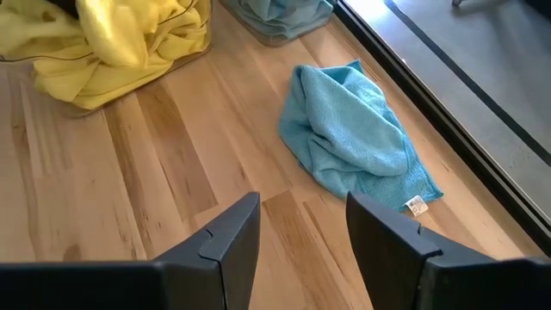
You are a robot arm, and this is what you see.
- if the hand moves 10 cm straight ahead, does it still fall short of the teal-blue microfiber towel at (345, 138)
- yes
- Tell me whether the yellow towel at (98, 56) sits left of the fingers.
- yes
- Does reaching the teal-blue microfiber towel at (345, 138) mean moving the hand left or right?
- Hmm, right.
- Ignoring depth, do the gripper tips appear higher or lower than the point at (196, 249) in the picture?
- In the picture, the gripper tips appear higher than the point at (196, 249).
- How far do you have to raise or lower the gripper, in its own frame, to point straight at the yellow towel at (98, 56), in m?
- The gripper's vertical error to the yellow towel at (98, 56), expressed in its own frame, is 0.050 m up.
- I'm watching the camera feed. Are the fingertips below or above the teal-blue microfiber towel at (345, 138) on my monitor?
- The fingertips appear below the teal-blue microfiber towel at (345, 138) in the photo.
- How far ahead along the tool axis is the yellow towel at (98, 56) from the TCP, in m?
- Around 0.232 m to go.
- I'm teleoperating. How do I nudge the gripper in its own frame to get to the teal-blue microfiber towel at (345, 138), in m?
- Move the gripper 0.067 m right, 0.043 m down and 0.227 m forward.
